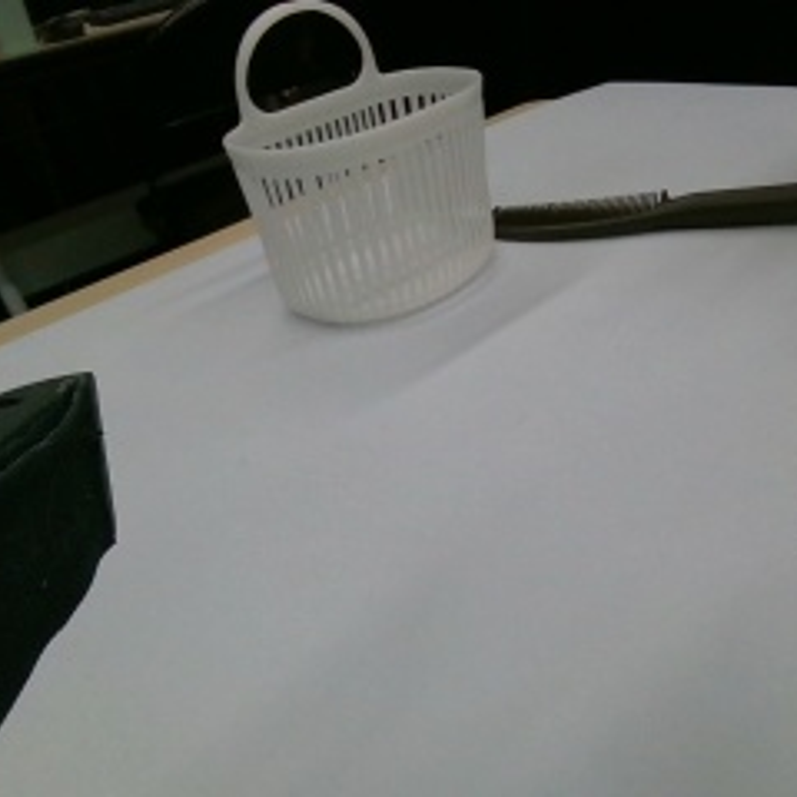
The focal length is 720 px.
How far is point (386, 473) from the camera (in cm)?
27.0
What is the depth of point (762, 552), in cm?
21.0
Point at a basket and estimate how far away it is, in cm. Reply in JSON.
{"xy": [363, 161], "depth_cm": 31.7}
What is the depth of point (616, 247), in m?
0.398
